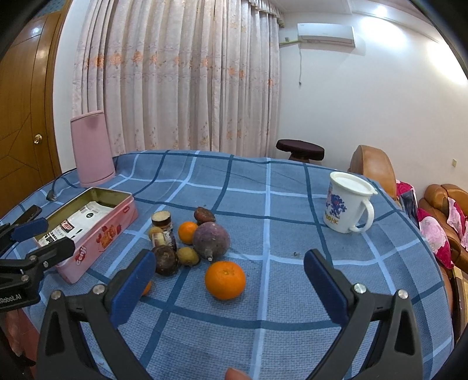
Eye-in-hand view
### From where the camera stands, is the purple fruit seen at (212, 242) or the white enamel mug seen at (350, 193) closer?
purple fruit

### would the purple fruit seen at (212, 242) be more than 2cm across
yes

### whats closer to the camera the pink bin seen at (91, 145) or the round orange seen at (225, 279)
round orange

### How distant is the white enamel mug seen at (350, 193) from the round orange seen at (225, 279), in centimeters? Just the number.
24.4

